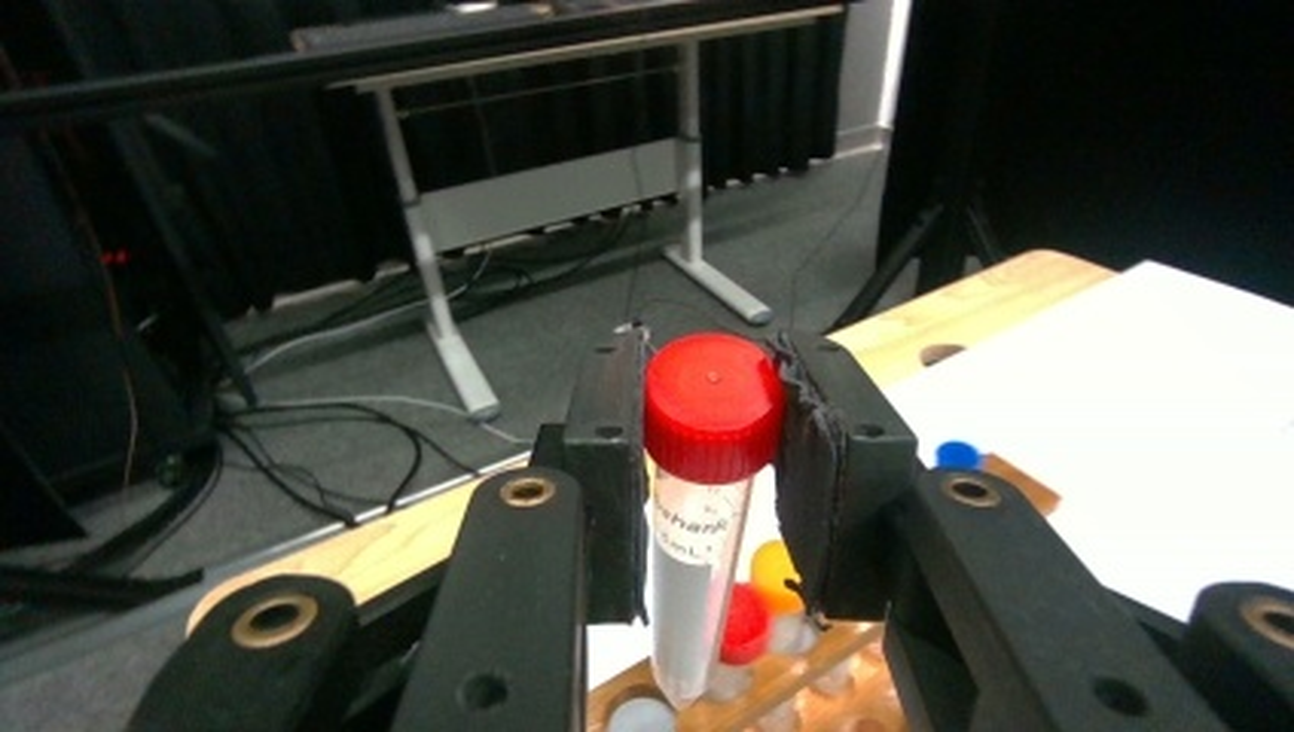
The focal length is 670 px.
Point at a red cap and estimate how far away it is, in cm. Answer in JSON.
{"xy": [749, 620], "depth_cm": 18.5}
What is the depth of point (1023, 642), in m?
0.051
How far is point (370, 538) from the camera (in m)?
0.416
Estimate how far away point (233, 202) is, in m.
1.776
